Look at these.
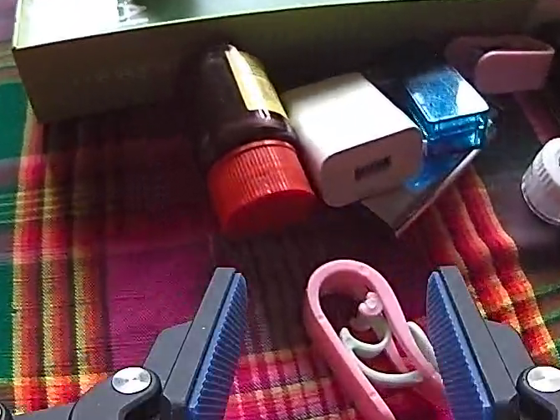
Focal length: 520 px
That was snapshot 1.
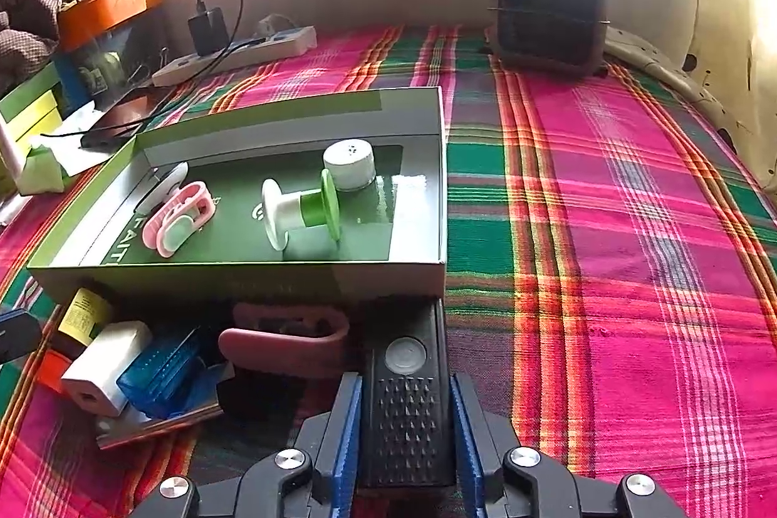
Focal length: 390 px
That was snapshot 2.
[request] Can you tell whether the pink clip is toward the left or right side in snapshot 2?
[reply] left
